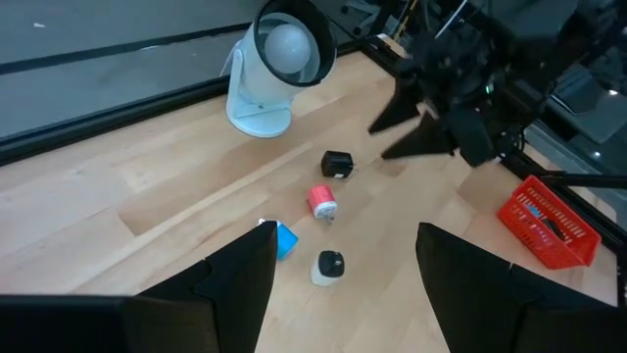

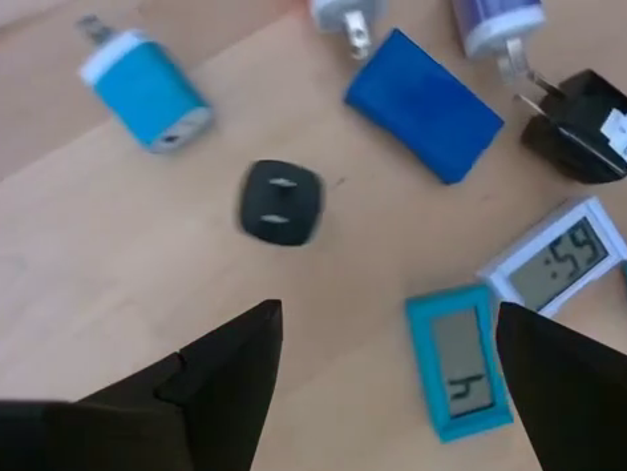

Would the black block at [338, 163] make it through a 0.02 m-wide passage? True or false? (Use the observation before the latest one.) False
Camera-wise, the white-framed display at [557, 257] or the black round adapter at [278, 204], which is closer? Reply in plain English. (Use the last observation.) Depth-wise, of the white-framed display at [557, 257] and the black round adapter at [278, 204], the nearer is the black round adapter.
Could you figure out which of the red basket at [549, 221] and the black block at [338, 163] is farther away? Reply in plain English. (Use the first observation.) From the camera's viewpoint, the farther of the red basket at [549, 221] and the black block at [338, 163] is the red basket.
